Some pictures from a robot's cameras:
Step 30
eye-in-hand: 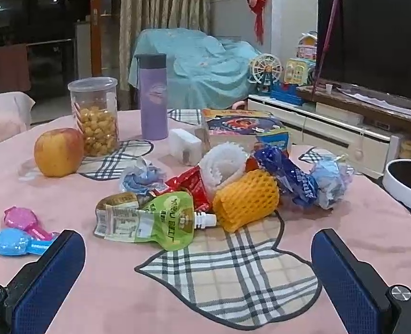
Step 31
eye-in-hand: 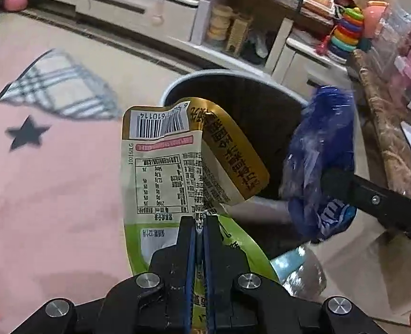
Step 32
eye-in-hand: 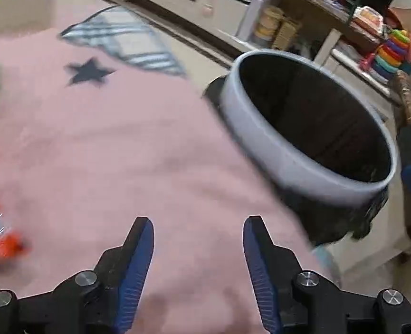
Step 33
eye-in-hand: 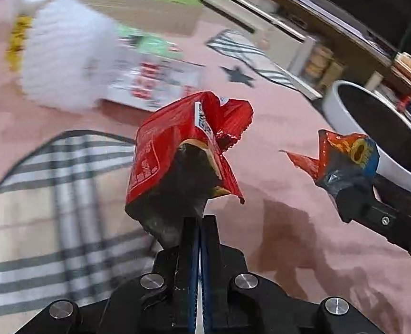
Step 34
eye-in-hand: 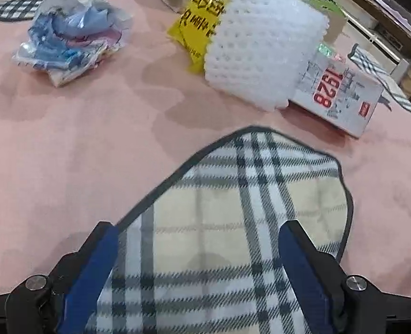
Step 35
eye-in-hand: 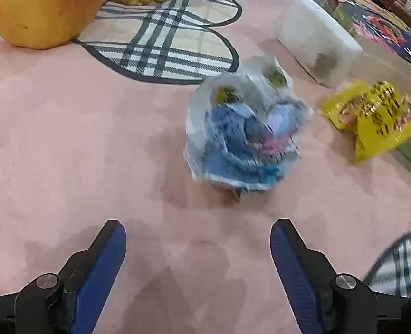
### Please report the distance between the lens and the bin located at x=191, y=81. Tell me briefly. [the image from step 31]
32.3 cm.

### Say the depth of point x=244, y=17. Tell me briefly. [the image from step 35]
Roughly 28.2 cm from the viewpoint.

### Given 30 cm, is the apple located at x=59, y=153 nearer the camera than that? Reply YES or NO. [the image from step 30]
NO

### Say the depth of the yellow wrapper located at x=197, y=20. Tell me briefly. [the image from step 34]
I'd estimate 18.4 cm.

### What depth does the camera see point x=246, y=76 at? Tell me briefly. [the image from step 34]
Depth: 16.6 cm.

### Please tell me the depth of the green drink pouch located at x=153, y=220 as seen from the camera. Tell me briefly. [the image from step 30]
34.4 cm from the camera.

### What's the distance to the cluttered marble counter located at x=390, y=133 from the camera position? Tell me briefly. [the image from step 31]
48.8 cm, roughly.

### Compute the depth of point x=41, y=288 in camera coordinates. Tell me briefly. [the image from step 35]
Roughly 6.9 cm from the viewpoint.

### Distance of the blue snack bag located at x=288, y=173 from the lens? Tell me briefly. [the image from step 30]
37.5 cm.

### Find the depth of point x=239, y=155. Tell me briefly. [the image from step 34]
I'd say 17.2 cm.

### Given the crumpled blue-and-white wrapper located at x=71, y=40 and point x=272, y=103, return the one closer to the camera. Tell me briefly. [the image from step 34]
The crumpled blue-and-white wrapper located at x=71, y=40 is nearer.

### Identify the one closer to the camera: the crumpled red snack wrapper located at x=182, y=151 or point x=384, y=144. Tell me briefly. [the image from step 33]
The crumpled red snack wrapper located at x=182, y=151 is nearer.

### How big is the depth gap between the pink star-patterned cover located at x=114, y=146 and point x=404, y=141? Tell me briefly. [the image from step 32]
7.6 cm, approximately.

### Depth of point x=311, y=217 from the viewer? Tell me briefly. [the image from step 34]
Its depth is about 16.3 cm.

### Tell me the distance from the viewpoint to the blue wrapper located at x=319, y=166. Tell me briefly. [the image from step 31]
I'd estimate 17.5 cm.

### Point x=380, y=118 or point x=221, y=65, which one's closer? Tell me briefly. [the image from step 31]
The nearer one is point x=380, y=118.

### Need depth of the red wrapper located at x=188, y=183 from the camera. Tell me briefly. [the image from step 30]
I'd estimate 39.0 cm.

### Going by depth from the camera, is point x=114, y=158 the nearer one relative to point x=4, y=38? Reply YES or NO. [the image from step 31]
YES

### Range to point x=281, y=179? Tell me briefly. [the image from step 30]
About 37.2 cm from the camera.

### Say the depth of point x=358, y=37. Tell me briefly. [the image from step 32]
Estimated at 100.4 cm.

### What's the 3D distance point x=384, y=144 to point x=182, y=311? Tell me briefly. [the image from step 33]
Roughly 49.9 cm in a straight line.

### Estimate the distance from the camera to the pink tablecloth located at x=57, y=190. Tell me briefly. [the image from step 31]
I'd say 21.6 cm.

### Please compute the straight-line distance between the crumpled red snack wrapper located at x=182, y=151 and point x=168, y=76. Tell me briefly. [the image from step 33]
Roughly 13.3 cm in a straight line.

